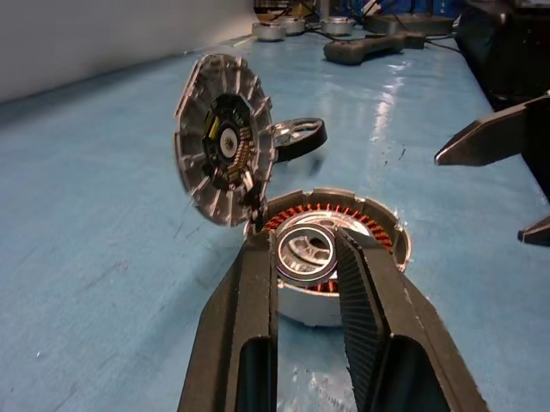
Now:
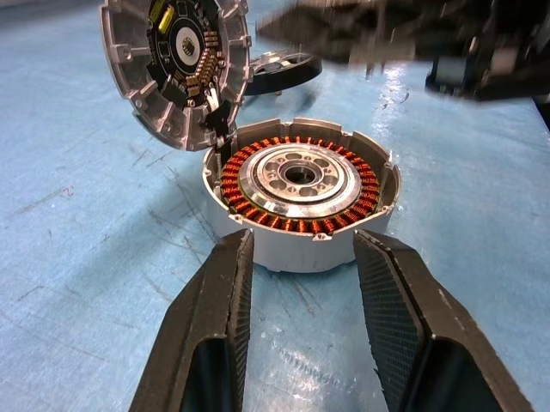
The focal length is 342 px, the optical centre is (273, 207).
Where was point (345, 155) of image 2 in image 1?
[360, 219]
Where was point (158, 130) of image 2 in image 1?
[211, 214]
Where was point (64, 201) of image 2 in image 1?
[120, 275]
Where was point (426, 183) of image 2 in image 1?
[431, 234]
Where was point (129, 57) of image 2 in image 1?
[192, 164]
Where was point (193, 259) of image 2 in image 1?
hidden
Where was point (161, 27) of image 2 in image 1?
[210, 135]
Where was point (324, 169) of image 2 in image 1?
hidden
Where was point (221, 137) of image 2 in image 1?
[255, 211]
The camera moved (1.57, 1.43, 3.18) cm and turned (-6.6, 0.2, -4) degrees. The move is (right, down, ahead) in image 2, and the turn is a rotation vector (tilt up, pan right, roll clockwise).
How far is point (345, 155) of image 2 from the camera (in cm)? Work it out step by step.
Match in image 1: (360, 219)
Lens distortion: small
With the camera's turn undone = (360, 219) rotated by (6.6, -0.2, 4) degrees = (359, 186)
Shift in y = 186 - 155 = 31 px
Pixels from centre = 186 - 207 = -21 px
Depth = (focal length · move down - pixels from centre · move ahead) / shift = (342 · 1.43 - (-21) · 3.18) / 31 = (489.06 - (-66.78)) / 31 = 555.84 / 31 = 17.9 cm
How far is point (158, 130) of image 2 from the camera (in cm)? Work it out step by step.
Match in image 1: (211, 214)
Lens distortion: small
With the camera's turn undone = (211, 214) rotated by (6.6, -0.2, 4) degrees = (210, 170)
Shift in x = 210 - 158 = 52 px
Pixels from centre = 210 - 273 = -63 px
Depth = (focal length · move right - pixels from centre · move ahead) / shift = (342 · 1.57 - (-63) · 3.18) / 52 = (536.94 - (-200.34)) / 52 = 737.28 / 52 = 14.2 cm
